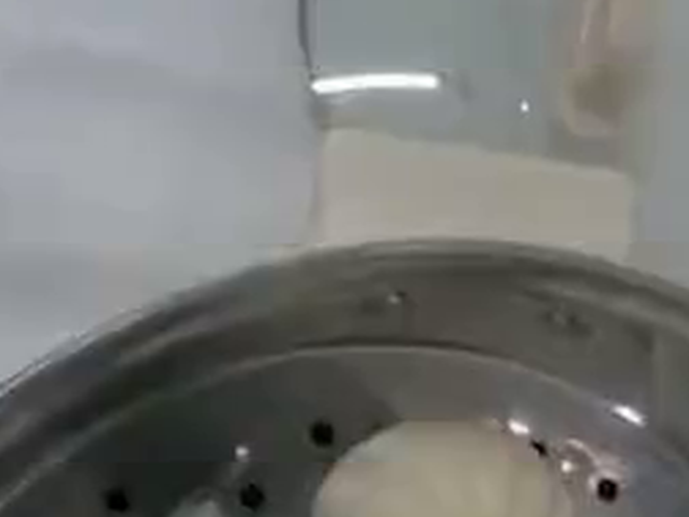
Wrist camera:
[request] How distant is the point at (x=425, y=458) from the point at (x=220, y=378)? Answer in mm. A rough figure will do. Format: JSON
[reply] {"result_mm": 63}
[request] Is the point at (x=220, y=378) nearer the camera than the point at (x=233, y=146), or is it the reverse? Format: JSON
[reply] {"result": "point at (x=220, y=378)"}
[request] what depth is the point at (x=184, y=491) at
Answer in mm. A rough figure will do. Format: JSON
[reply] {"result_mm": 224}
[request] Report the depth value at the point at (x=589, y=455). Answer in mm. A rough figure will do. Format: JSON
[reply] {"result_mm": 241}
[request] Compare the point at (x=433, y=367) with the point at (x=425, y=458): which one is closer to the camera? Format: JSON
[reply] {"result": "point at (x=425, y=458)"}
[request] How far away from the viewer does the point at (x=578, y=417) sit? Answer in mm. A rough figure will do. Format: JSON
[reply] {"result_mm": 240}
